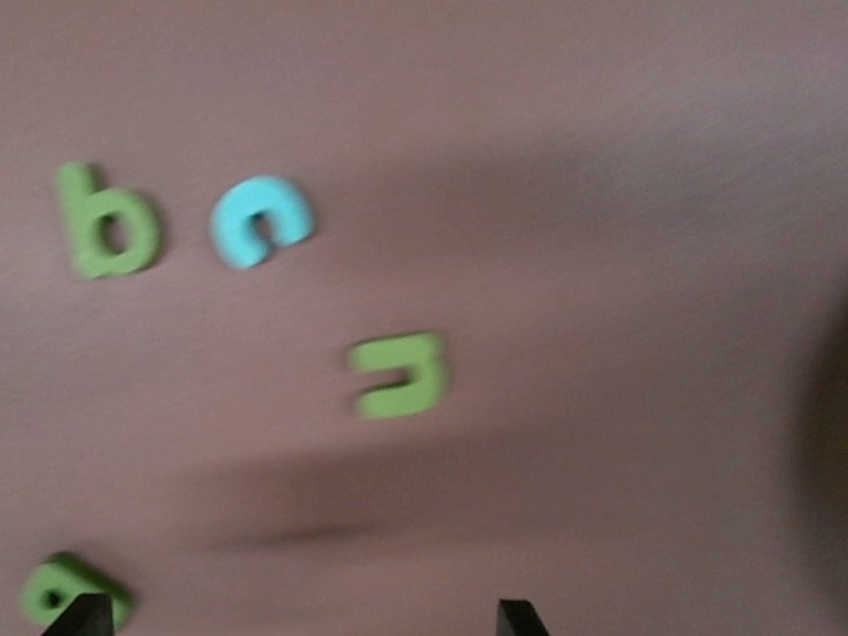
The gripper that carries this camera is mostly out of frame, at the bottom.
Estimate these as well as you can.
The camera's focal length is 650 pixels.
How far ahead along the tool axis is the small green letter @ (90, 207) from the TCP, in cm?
2.9
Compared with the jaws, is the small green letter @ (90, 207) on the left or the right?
left
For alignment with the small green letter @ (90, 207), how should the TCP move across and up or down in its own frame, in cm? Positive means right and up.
(-6.2, 11.0)
